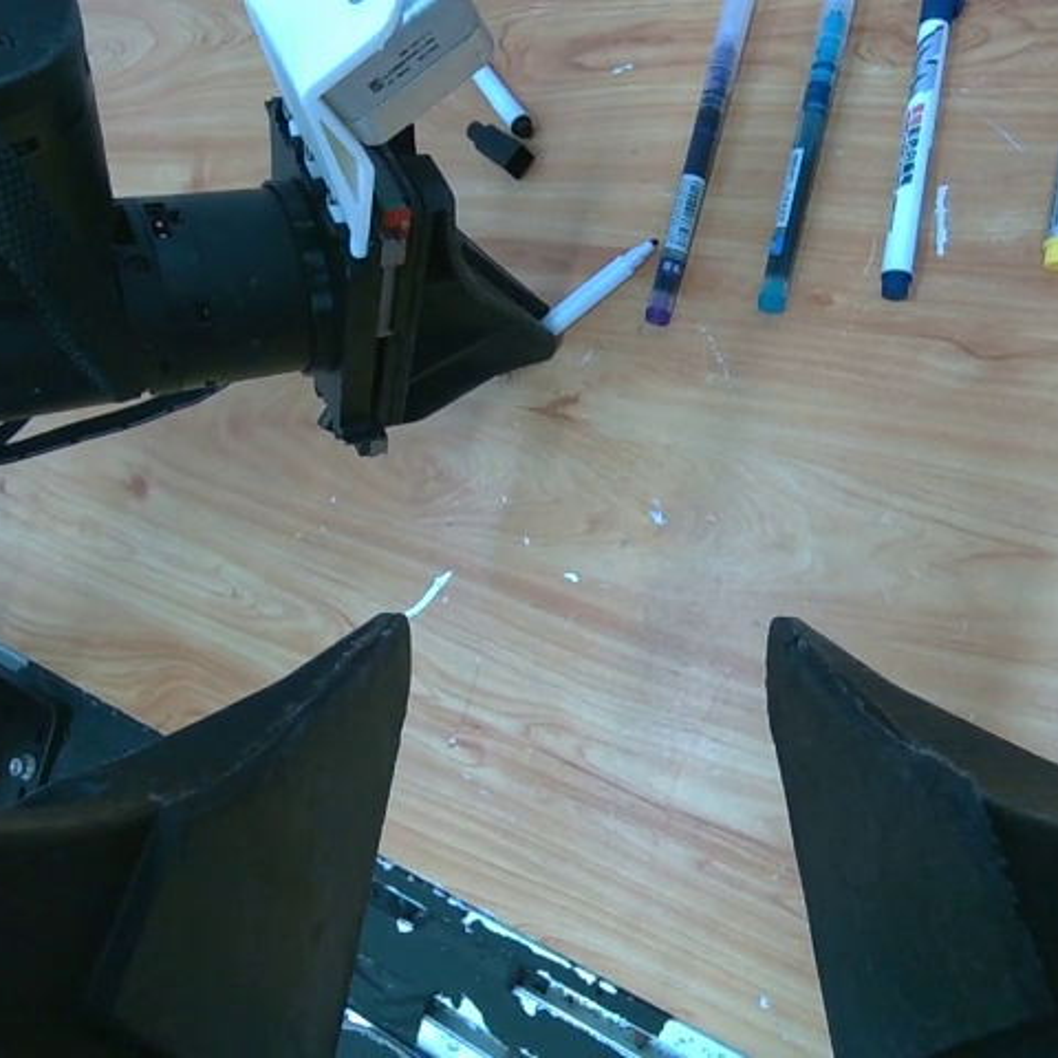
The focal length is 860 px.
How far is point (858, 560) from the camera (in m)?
0.293
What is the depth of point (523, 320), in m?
0.324
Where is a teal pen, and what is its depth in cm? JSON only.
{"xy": [783, 247], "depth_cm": 31.1}
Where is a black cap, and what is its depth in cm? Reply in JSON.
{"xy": [508, 153], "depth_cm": 37.1}
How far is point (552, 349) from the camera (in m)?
0.350
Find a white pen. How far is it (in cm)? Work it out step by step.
Pixel: (616, 274)
Edge pixels: (548, 328), (656, 240)
Apparent size = sqrt((656 - 548)**2 + (328 - 240)**2) = 139 px
Physical size ~ 5.6 cm
Depth = focal length * physical size / apparent size = 860 * 5.6 / 139 = 34.6 cm
